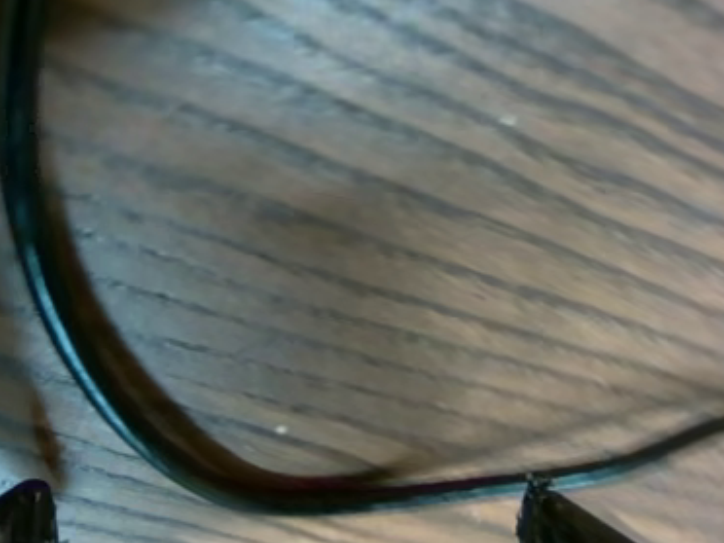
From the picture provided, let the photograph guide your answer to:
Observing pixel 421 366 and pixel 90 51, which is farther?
pixel 421 366

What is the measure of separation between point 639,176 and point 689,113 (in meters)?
0.01

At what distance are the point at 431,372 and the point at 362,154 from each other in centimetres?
4.1

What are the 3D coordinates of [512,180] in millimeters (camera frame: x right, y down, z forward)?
(21, -13, 92)

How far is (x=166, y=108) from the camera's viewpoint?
71 mm

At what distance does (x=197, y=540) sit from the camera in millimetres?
110

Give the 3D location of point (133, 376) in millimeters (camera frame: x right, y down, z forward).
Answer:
(-33, 15, 88)

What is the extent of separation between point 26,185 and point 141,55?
0.02m

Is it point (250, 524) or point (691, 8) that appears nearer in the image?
point (691, 8)

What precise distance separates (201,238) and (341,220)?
0.02 meters

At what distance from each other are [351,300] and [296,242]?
1.4cm

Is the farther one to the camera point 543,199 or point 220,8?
point 543,199

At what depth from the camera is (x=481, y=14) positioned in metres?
0.08

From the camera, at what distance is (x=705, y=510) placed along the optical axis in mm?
160

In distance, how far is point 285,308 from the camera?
3.56 inches

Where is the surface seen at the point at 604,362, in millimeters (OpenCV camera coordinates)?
(43, 17, 119)

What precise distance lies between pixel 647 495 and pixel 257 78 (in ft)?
0.42

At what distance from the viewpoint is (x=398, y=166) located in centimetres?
8.5

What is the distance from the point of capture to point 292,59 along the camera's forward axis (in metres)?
0.07

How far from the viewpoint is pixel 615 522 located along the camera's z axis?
5.90 inches

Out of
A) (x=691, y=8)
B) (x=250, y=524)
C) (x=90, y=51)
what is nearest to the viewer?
(x=90, y=51)

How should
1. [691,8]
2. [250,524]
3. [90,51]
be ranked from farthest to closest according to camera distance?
[250,524]
[691,8]
[90,51]

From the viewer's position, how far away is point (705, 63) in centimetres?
9.2
